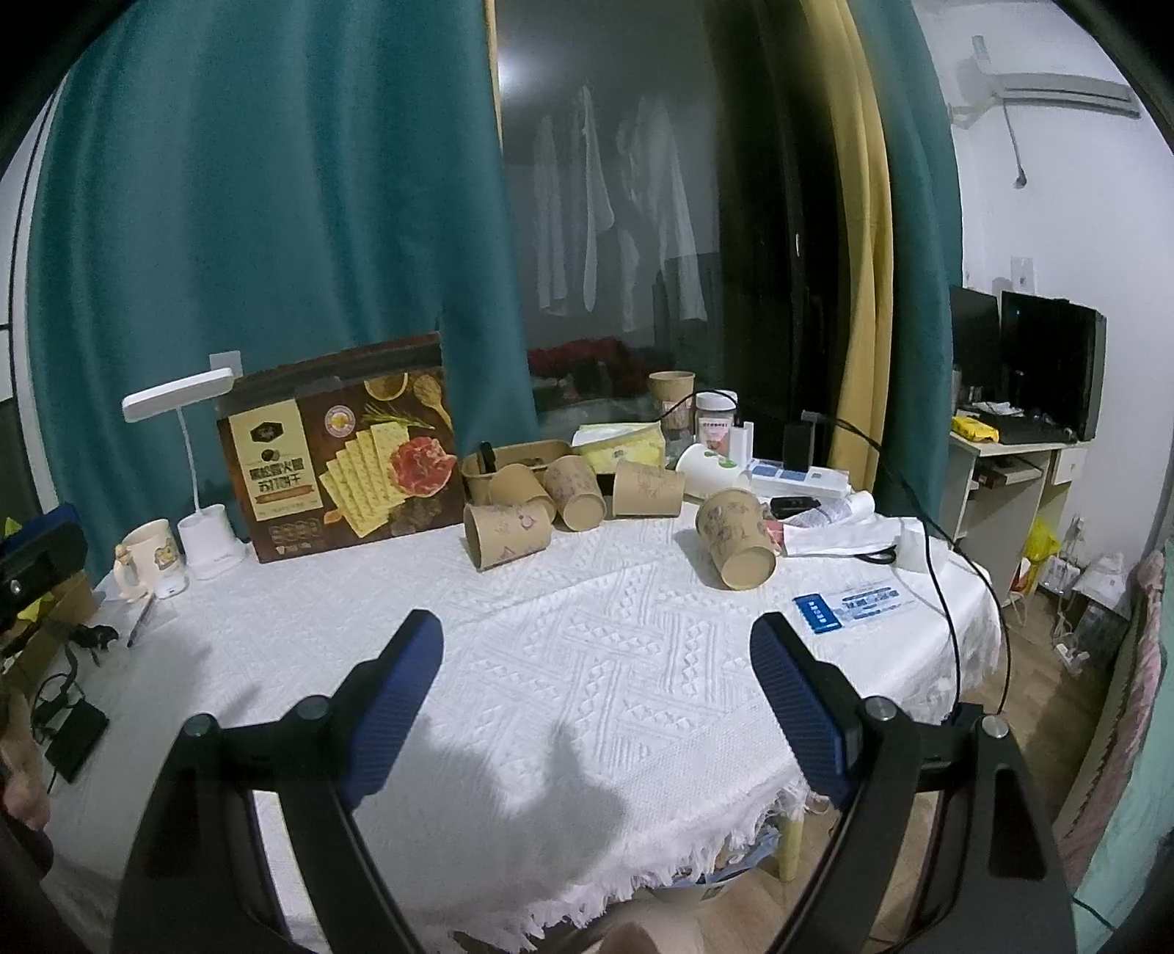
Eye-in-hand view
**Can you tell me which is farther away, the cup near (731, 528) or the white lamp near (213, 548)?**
The white lamp

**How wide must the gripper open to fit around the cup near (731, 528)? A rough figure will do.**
~2 in

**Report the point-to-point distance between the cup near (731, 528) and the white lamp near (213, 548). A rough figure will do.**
~28 in

